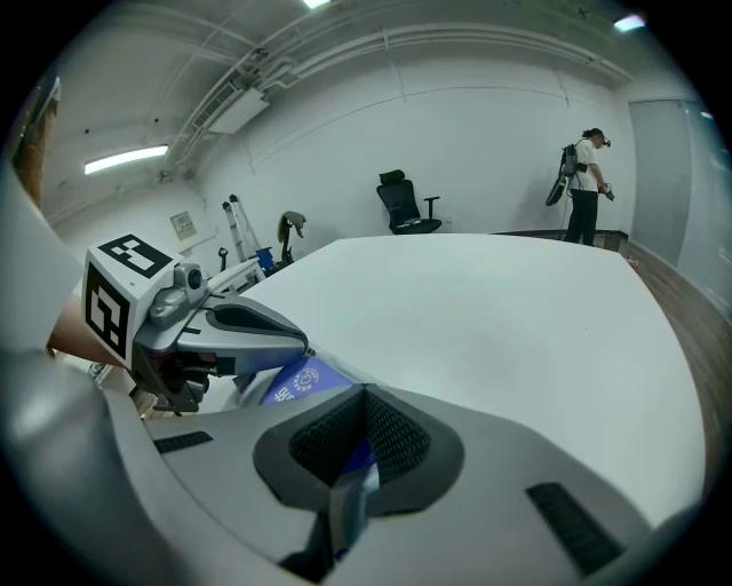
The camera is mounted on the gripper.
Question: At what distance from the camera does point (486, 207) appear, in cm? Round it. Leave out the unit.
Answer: 186

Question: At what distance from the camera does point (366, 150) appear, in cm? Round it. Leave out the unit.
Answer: 177

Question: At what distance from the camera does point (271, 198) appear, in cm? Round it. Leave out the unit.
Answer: 232

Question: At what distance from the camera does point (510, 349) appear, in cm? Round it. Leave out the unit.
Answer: 13

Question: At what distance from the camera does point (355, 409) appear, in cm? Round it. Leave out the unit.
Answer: 9

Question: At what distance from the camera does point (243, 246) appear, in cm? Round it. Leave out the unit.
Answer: 269

